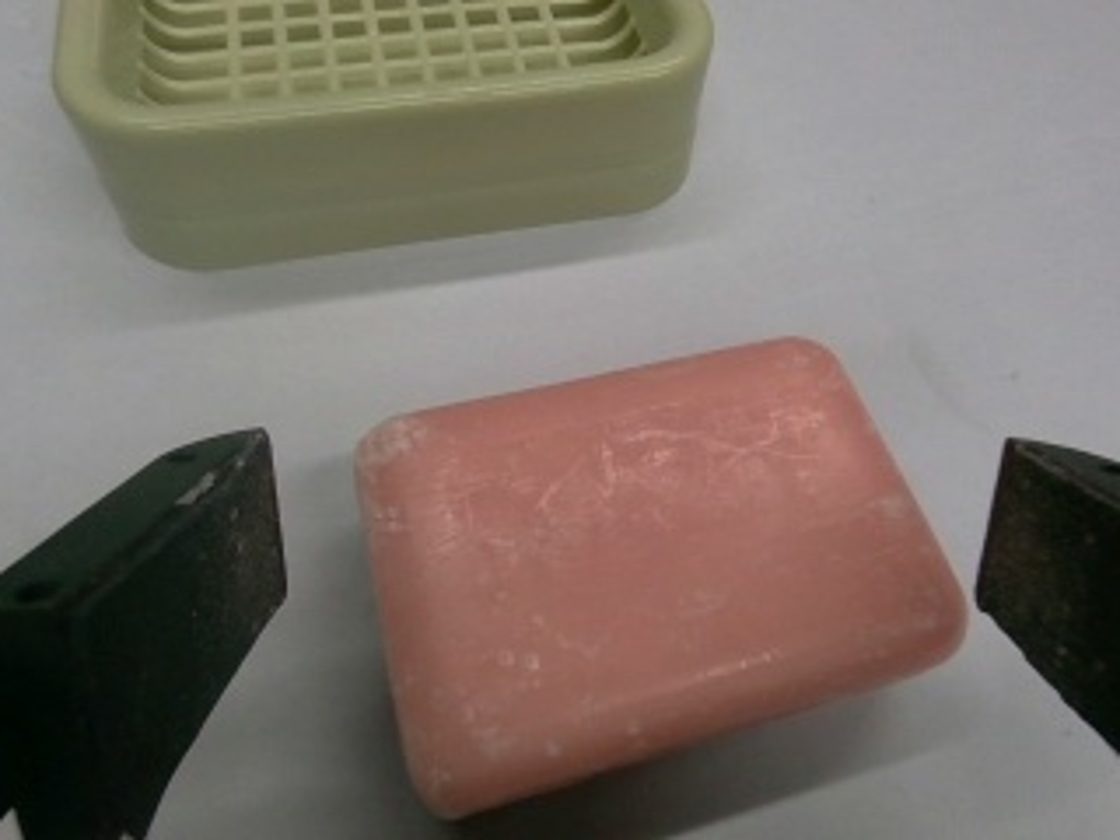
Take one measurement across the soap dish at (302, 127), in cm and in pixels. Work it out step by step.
True span ~ 11.2 cm
Opposite edges: (82, 134), (691, 134)
Apparent span = 691 - 82 = 609 px
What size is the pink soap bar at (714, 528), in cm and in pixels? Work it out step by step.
True span ~ 7.1 cm
Opposite edges: (385, 630), (897, 473)
Apparent span = sqrt((897 - 385)**2 + (630 - 473)**2) = 536 px
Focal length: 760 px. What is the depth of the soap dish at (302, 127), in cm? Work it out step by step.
Depth = focal length * true span / apparent span = 760 * 11.2 / 609 = 14.0 cm
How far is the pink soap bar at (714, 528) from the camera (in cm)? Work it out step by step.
Depth = focal length * true span / apparent span = 760 * 7.1 / 536 = 10.1 cm
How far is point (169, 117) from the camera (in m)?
0.126
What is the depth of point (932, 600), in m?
0.096
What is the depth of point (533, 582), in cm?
9.4
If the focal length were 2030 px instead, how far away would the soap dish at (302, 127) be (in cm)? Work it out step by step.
Depth = focal length * true span / apparent span = 2030 * 11.2 / 609 = 37.3 cm
